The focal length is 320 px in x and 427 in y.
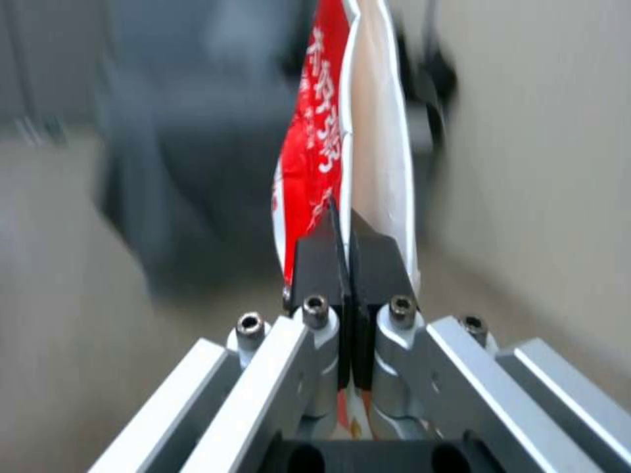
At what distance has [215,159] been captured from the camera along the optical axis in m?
0.52

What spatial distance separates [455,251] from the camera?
82.3cm

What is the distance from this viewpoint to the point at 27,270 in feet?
2.14

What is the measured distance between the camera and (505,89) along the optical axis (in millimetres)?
686

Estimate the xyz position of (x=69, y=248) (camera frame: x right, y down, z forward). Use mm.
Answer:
(-558, 17, 723)

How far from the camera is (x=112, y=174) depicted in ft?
1.57

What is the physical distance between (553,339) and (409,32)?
663 mm

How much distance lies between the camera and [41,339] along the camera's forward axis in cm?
50.8

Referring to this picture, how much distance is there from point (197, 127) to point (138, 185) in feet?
0.35

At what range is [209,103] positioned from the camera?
20.12 inches

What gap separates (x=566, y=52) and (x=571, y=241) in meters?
0.26

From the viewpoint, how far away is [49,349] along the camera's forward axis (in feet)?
1.62

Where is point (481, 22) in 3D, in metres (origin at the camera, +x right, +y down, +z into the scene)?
(0.366, -0.362, 0.715)

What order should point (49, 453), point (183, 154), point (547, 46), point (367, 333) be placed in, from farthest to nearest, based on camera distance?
1. point (547, 46)
2. point (183, 154)
3. point (49, 453)
4. point (367, 333)

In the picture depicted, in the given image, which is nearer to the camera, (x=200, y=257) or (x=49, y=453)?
(x=49, y=453)

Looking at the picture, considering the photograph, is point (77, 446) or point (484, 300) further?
point (484, 300)

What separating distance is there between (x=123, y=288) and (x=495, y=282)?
781mm

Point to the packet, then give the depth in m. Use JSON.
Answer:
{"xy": [315, 145], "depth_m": 0.159}
